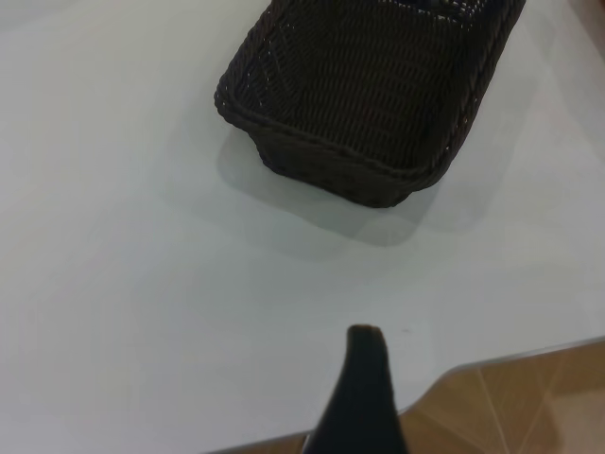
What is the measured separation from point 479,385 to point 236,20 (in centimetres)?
104.5

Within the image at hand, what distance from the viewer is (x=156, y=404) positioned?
0.461m

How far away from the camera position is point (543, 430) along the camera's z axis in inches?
51.72

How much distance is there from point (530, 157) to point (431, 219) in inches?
4.81

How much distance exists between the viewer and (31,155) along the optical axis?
569mm

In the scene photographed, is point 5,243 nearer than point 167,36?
Yes

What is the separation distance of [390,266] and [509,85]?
0.803 ft

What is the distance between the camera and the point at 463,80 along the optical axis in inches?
19.08

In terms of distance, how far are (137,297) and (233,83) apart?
0.655 ft

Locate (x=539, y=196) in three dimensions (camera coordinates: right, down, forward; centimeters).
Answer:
(21.5, -3.5, 54.4)

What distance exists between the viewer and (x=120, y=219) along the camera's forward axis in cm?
53.6

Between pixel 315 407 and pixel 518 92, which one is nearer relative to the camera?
pixel 315 407

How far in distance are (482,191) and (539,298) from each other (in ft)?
0.367

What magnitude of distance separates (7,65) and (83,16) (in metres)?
0.099

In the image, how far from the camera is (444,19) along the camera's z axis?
634 mm

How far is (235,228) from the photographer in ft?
1.744

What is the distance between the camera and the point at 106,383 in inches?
18.46

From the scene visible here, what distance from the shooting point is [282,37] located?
0.530m

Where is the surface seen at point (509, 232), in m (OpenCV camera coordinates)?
(0.181, -0.002, 0.527)

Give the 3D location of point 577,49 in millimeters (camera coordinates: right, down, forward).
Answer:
(286, -197, 625)
